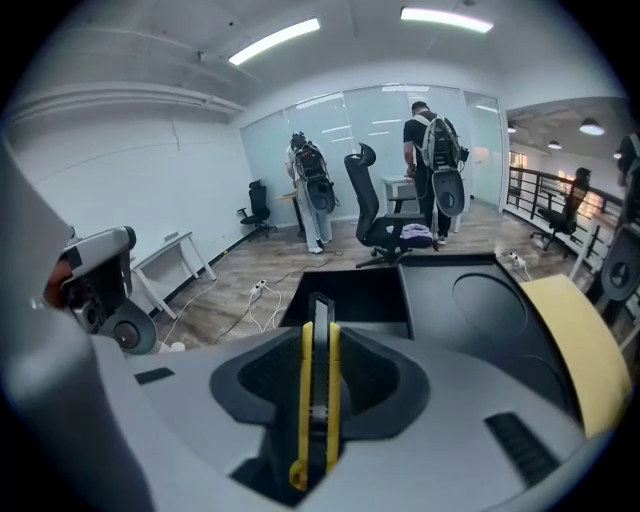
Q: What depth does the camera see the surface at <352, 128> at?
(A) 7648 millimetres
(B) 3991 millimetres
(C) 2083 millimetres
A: C
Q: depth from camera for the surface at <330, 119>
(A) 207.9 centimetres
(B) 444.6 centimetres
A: A
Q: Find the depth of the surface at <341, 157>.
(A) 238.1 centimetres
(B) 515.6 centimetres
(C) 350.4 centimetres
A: A
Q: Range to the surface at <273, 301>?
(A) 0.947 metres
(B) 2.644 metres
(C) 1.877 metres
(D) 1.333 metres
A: D
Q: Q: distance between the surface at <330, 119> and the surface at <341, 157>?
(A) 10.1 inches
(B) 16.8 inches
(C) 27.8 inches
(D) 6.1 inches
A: C
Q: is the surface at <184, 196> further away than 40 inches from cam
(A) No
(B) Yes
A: B
